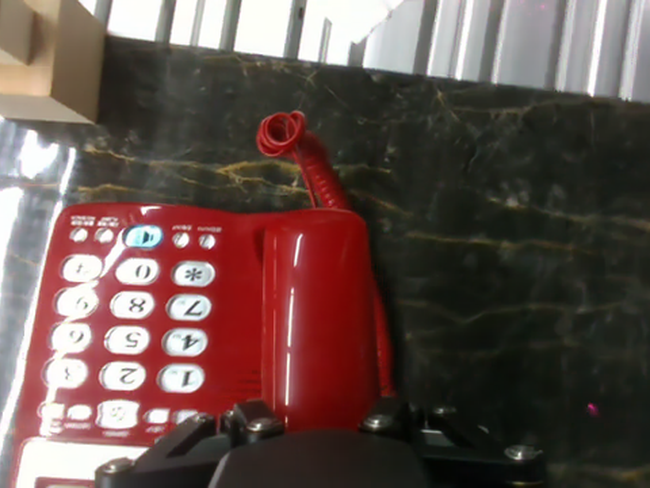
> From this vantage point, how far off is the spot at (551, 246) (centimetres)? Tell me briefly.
The z-distance from the camera to the spot at (551, 246) is 36.2 centimetres.
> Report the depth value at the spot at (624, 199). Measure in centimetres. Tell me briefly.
Along the camera's viewing axis, the spot at (624, 199) is 36.2 centimetres out.
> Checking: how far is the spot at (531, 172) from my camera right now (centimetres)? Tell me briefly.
Measured from the camera, the spot at (531, 172) is 36.5 centimetres away.
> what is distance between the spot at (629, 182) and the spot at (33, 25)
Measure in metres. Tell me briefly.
The 3D distance between the spot at (629, 182) and the spot at (33, 25) comes to 0.341 metres.
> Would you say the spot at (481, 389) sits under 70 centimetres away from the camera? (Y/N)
Y
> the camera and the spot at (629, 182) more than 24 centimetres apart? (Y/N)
Y
